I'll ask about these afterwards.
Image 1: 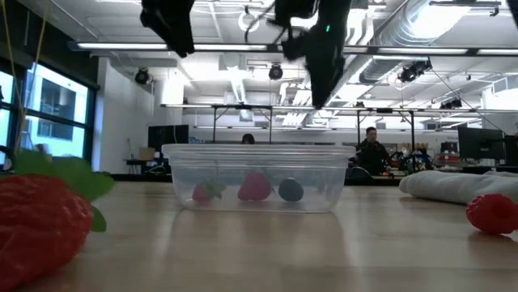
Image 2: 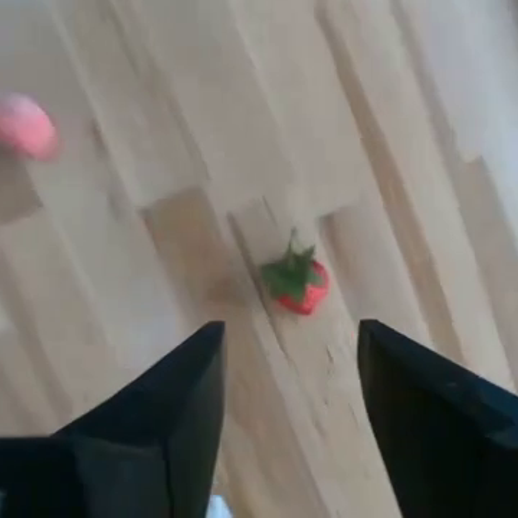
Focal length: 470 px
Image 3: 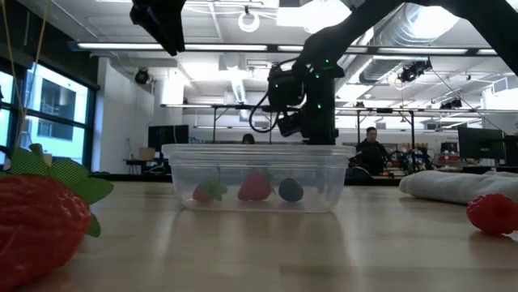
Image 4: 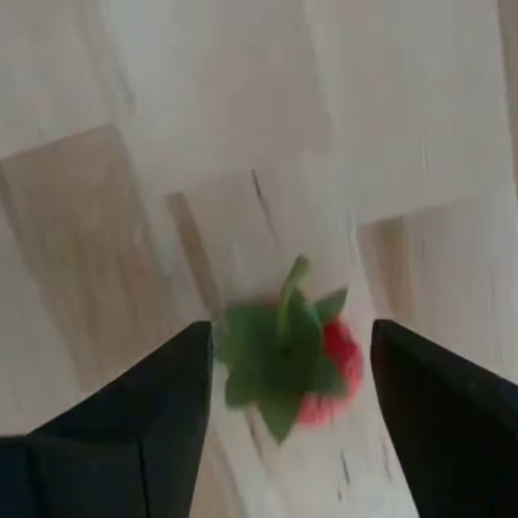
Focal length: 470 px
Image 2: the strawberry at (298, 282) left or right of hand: right
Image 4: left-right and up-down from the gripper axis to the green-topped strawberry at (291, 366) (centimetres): 0.0 left / 1.4 down
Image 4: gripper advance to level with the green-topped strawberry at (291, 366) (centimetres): 1.2
